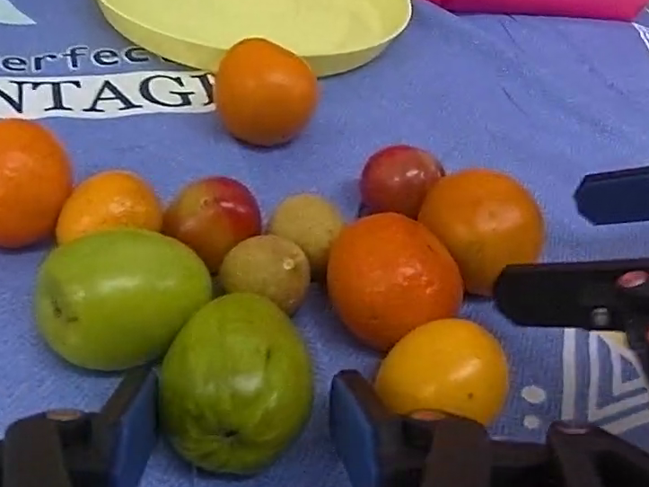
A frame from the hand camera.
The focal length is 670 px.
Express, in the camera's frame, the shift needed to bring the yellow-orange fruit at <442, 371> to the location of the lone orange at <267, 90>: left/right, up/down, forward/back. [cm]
4.0 to the left, 8.8 up, 10.1 forward

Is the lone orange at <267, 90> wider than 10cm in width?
no

